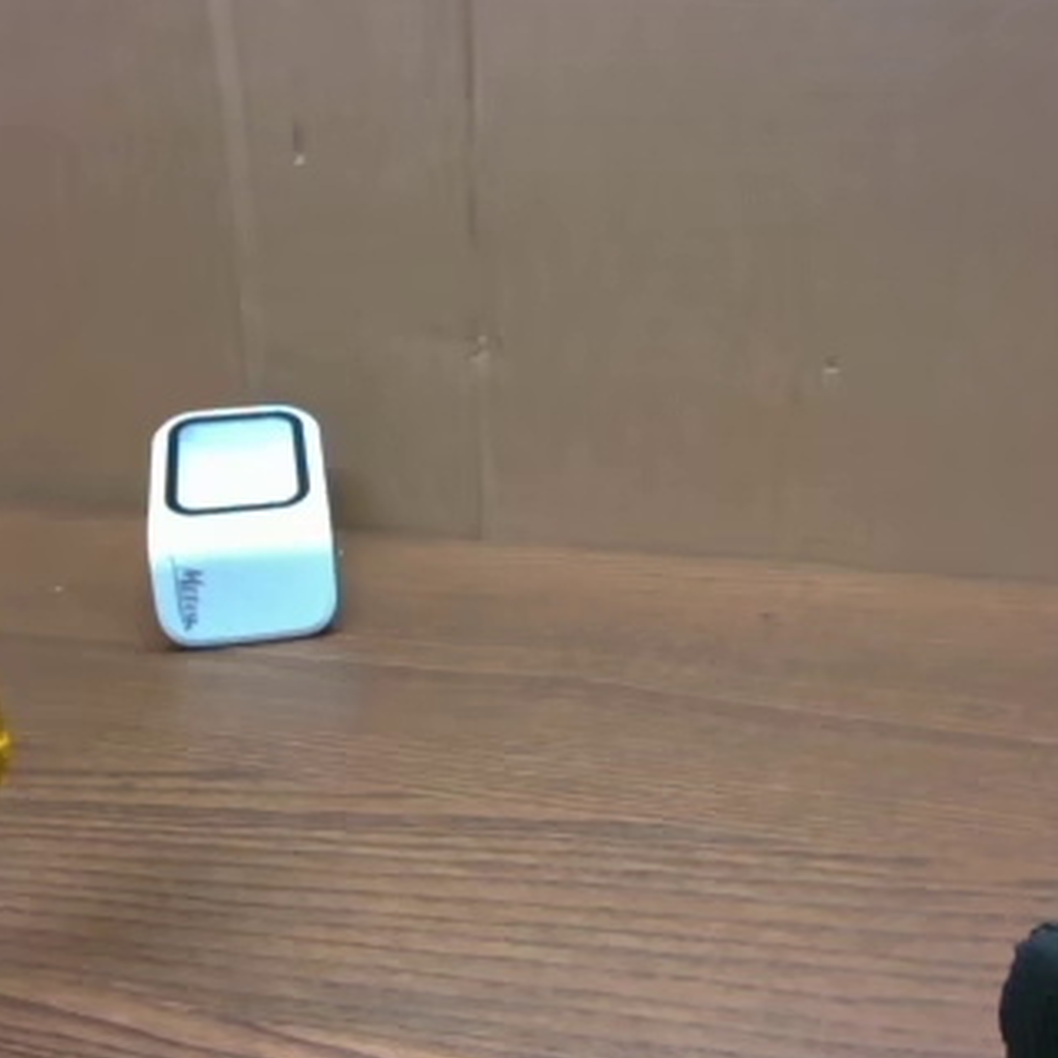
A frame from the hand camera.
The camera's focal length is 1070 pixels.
Q1. gripper aperture needed for the white scanner (cm)? Answer in JSON.
A1. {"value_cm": 8.6}

